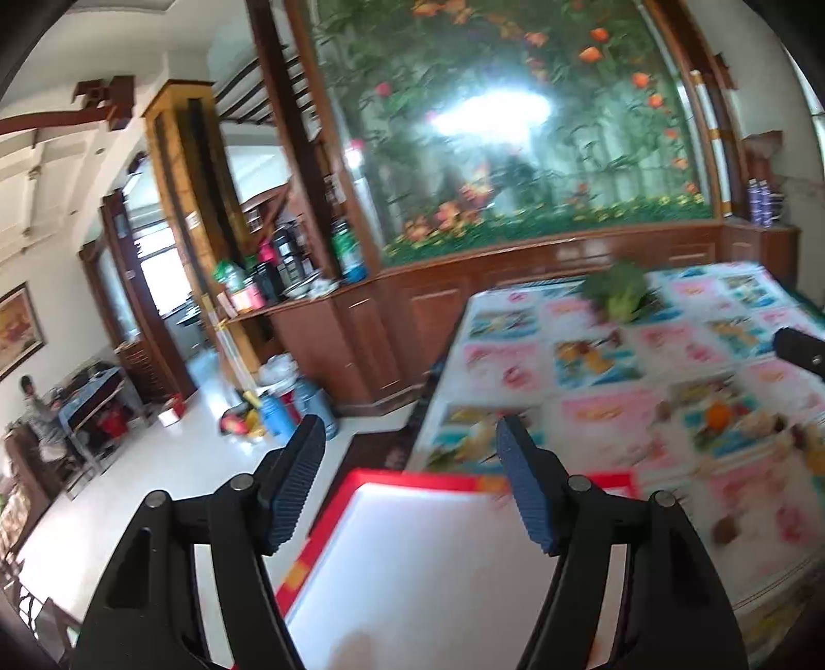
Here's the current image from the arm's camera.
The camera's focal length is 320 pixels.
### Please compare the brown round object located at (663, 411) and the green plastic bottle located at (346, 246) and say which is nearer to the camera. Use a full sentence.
Between the brown round object located at (663, 411) and the green plastic bottle located at (346, 246), the one that comes first in depth is the brown round object.

